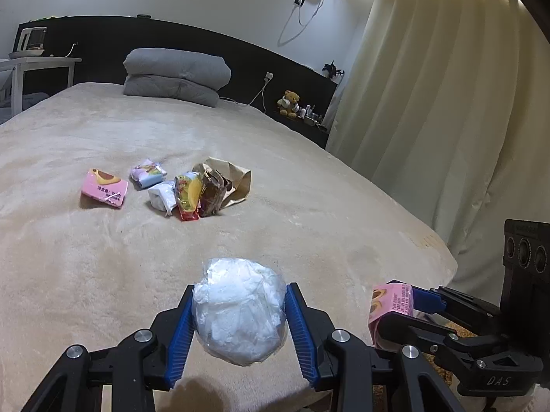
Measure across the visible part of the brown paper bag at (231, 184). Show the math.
Real span ~ 8.8 cm
Endpoints: (212, 158), (243, 200)
Span in pixels = sqrt((243 - 212)**2 + (200 - 158)**2) = 52 px
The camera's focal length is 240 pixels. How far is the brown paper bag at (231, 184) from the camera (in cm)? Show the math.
Depth = focal length * real span / span in pixels = 240 * 8.8 / 52 = 40.6 cm
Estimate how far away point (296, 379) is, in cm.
20.8
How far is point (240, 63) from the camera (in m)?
1.647
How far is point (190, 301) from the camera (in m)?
0.100
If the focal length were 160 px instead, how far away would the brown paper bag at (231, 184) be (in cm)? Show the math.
Depth = focal length * real span / span in pixels = 160 * 8.8 / 52 = 27.1 cm
